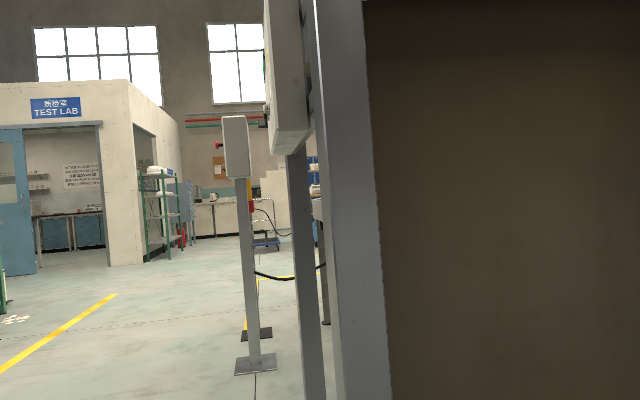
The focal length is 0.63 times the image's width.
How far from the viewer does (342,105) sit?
0.664 meters

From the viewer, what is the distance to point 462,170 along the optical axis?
80.1cm

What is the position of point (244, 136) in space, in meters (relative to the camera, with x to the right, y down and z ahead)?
(-0.369, -0.310, 2.009)

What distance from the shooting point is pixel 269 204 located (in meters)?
7.241

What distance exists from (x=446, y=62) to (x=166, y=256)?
22.980 ft

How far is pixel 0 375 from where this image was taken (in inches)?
92.05

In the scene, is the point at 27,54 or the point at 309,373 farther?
the point at 27,54

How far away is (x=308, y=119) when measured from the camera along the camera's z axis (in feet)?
2.654

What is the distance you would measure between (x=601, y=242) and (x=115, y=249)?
668.6 centimetres

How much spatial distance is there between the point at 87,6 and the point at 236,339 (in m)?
10.456

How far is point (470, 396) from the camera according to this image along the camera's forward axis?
808 mm

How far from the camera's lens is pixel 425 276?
0.792m

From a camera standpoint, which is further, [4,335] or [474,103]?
[4,335]

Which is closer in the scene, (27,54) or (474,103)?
(474,103)

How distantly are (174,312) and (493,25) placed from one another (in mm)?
3265

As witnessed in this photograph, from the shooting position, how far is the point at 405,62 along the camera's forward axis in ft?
2.569

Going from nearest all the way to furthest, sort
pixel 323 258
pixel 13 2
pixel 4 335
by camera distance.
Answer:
pixel 323 258, pixel 4 335, pixel 13 2

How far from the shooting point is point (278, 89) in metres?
0.798

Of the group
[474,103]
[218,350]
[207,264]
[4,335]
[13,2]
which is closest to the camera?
[474,103]

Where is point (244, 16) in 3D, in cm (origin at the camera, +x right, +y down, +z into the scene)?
(-191.4, -465.2, 1041.9)

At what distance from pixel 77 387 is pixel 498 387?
6.972ft

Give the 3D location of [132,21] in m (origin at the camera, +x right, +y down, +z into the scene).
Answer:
(-4.581, -4.361, 10.042)

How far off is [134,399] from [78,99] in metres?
5.724
